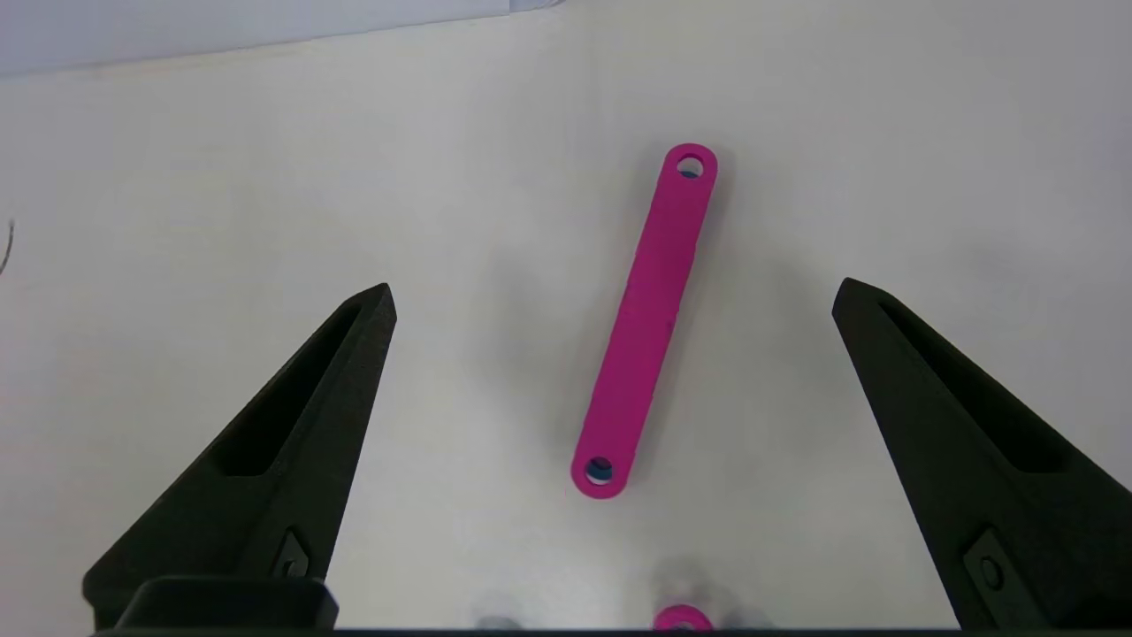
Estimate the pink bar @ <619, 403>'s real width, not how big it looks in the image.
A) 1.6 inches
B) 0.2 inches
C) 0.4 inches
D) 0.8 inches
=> D
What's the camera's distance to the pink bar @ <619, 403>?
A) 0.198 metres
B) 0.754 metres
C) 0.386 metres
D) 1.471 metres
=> A
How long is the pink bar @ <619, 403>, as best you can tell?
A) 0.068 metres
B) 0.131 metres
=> B
